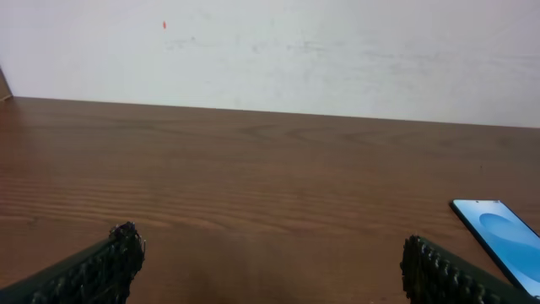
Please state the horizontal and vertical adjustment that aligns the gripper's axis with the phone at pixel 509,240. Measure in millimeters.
right: 281 mm / down: 162 mm
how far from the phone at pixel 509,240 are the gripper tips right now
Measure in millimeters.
roughly 367 mm
